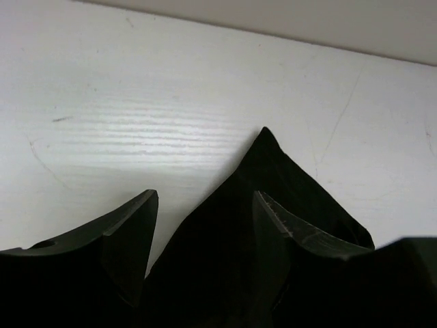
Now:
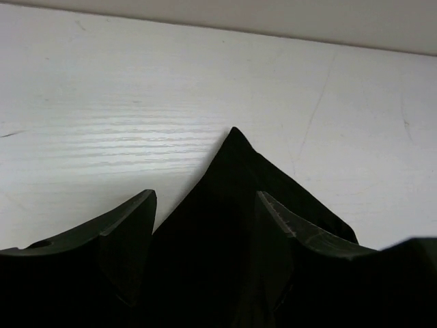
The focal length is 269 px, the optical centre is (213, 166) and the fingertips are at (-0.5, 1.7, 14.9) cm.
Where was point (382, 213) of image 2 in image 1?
[398, 219]
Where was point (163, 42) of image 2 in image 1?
[204, 42]
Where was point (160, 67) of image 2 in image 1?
[199, 66]
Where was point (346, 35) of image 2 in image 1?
[376, 45]
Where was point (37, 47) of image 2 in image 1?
[89, 40]
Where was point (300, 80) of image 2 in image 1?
[329, 86]
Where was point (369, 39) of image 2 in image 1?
[397, 51]
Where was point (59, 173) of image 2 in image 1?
[101, 158]
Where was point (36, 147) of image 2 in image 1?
[82, 133]
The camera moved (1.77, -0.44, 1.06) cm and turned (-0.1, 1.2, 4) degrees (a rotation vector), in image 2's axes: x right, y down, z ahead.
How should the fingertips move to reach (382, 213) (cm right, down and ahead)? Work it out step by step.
Match in image 1: (398, 219)
Lens distortion: small, but the shift is too small to rely on once the turn is undone
Estimated depth ≈ 23.9 cm
Right of the camera ≈ 15.2 cm
Down from the camera ≈ 4.2 cm
Offset = (right, down, depth) - fingertips = (15.2, 4.2, 23.9) - (-0.5, 1.7, 14.9) = (15.7, 2.5, 9.0) cm
If I closed now, would that point be between the fingertips? no
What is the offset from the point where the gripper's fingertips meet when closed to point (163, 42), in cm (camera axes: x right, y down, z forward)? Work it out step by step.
Match in image 1: (204, 42)
Lens distortion: small
Without the rotation = (204, 42) rotated by (0.1, -1.2, -4) degrees = (190, 42)
Disparity in x = 190 - 163 = 27 px
Pixels from centre = 190 - 213 = -23 px
Depth = (focal length * move right - pixels from centre * move ahead) / disparity = (269 * 1.77 - (-23) * 1.06) / 27 = (476.13 - (-24.38)) / 27 = 500.51 / 27 = 18.5 cm
Right of the camera = (x - centre x) * depth / focal length = (163 - 213) * 18.5 / 269 = -3.4 cm
Down from the camera = (y - centre y) * depth / focal length = (42 - 166) * 18.5 / 269 = -8.5 cm
Offset = (right, down, depth) - fingertips = (-3.4, -8.5, 18.5) - (-0.5, 1.7, 14.9) = (-2.9, -10.2, 3.6) cm
If I closed now, would that point be between the fingertips? no
